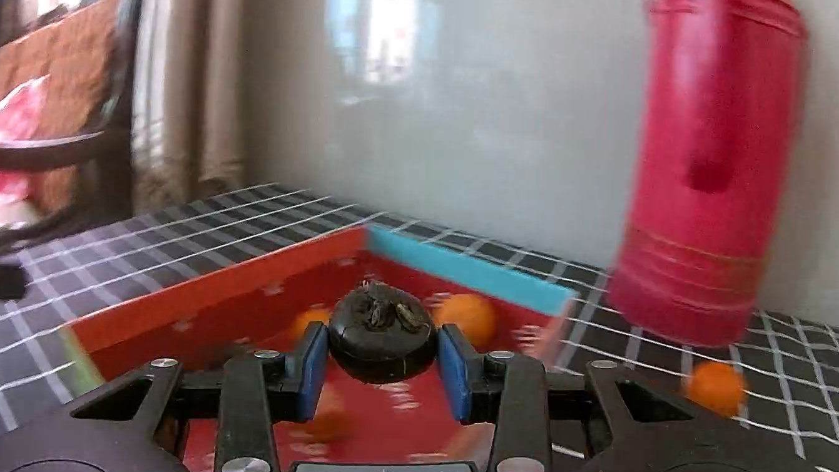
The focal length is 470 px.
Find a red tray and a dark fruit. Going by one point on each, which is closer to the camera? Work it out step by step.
Red tray: at (209, 299), depth ≈ 25.2 cm
Dark fruit: at (380, 338), depth ≈ 12.2 cm
Comparison: 12.2 < 25.2
Answer: dark fruit
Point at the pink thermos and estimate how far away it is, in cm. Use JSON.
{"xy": [709, 138], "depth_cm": 26.7}
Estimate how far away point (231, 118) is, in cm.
68.1
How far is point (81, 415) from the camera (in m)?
0.07
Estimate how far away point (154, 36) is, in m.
0.61
